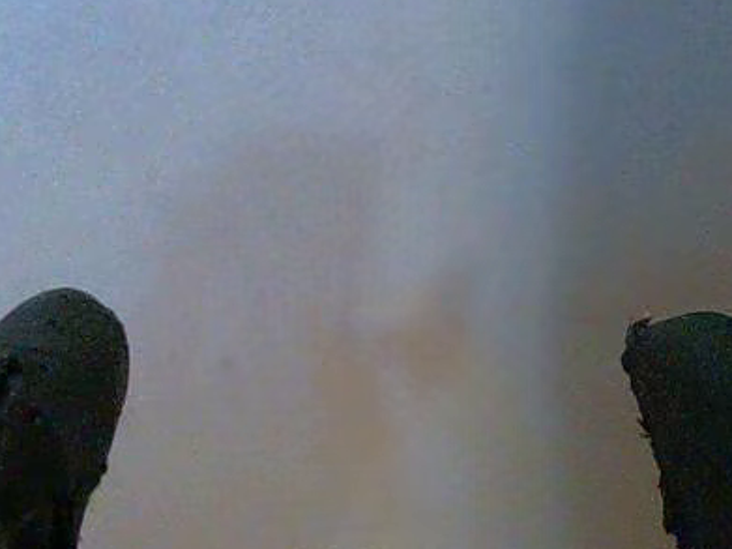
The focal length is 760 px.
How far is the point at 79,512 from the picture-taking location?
77mm

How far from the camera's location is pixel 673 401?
0.092 metres

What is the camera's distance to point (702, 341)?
9.1cm

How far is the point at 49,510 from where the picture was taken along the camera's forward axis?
71 millimetres

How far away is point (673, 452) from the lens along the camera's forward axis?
0.306 feet

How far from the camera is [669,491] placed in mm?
94

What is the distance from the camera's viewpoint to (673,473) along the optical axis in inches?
3.67
